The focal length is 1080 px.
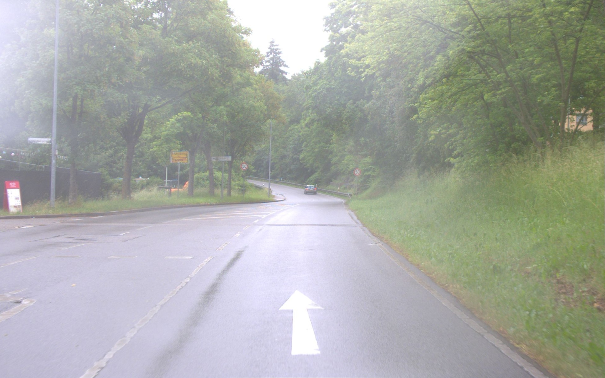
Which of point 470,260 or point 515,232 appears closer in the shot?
point 470,260

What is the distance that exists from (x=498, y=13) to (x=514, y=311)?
69.9ft

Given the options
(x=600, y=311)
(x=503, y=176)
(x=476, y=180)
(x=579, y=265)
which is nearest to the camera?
(x=600, y=311)

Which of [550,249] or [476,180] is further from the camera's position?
[476,180]

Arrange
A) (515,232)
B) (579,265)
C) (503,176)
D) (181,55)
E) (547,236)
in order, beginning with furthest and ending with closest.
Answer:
1. (181,55)
2. (503,176)
3. (515,232)
4. (547,236)
5. (579,265)

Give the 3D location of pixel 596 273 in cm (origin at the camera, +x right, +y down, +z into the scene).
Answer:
(426, 126, 1551)

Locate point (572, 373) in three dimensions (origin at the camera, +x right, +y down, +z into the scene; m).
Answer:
(2.02, 1.39, 8.02)

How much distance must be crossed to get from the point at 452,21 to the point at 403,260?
13.8 meters

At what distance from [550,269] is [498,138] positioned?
20.3m

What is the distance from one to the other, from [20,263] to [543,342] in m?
10.4

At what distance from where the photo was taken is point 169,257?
19.0m

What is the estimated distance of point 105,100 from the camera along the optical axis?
43.7m

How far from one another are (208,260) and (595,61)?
18.3 meters

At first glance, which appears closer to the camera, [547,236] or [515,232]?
[547,236]

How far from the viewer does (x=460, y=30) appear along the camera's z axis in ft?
92.4

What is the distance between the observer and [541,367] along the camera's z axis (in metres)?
8.42

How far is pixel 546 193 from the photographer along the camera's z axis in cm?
2519

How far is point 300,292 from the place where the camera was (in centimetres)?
1346

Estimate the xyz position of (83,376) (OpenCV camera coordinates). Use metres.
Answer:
(-1.61, 1.41, 8.01)

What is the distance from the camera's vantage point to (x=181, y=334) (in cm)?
1017

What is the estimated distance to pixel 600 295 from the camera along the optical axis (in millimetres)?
14154

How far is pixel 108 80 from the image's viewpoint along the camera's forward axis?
4180 centimetres

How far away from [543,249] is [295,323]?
897 cm
